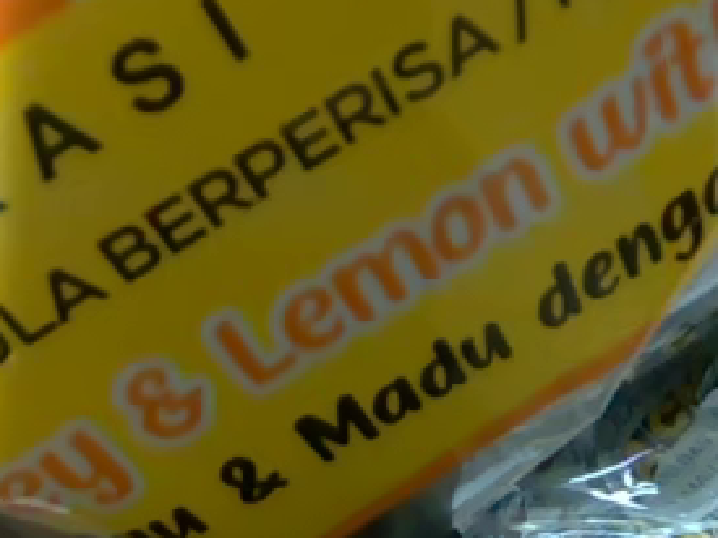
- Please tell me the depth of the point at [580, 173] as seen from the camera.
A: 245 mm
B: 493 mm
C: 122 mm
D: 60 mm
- D: 60 mm
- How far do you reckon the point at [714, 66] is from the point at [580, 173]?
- 13 mm.
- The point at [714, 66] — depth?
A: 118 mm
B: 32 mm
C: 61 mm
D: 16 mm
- C: 61 mm
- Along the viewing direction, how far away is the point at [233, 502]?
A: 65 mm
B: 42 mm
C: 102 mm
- A: 65 mm
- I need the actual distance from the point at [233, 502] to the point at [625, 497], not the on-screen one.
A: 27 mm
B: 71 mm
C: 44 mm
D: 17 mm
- C: 44 mm
